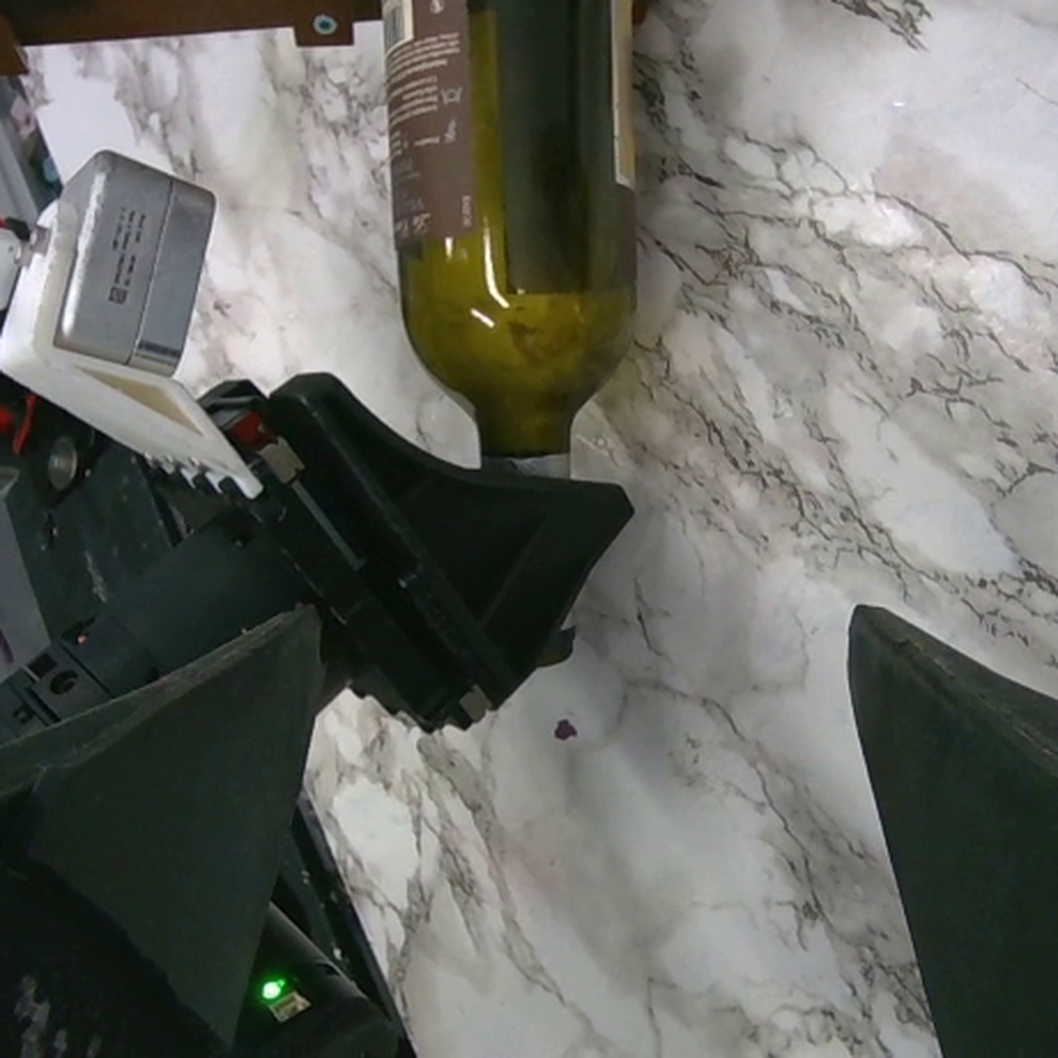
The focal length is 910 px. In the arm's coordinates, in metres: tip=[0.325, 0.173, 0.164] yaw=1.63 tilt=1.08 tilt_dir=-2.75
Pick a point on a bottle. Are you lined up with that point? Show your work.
Bottle: pixel (504, 44)
Going straight down, the gripper lands at: (855, 622)
Offset right in the image ≈ -0.057 m
Offset up in the image ≈ 0.156 m
Image right, in the arm's axes = (cos(yaw), sin(yaw)) = (cos(1.63), sin(1.63)) = (-0.059, 0.998)
Image up, in the arm's axes = (-sin(yaw), cos(yaw)) = (-0.998, -0.059)
Move = offset right × image right + offset up × image up = -0.057 × (-0.059, 0.998) + 0.156 × (-0.998, -0.059) = (-0.152, -0.066) m
Goal = tip + move = (0.325, 0.173) + (-0.152, -0.066) = (0.173, 0.107) m
Distance to move = √((-0.152)² + (-0.066)²) = 0.166 m
Lined up (within 0.02 m)? 0.166 ≥ 0.02, so no
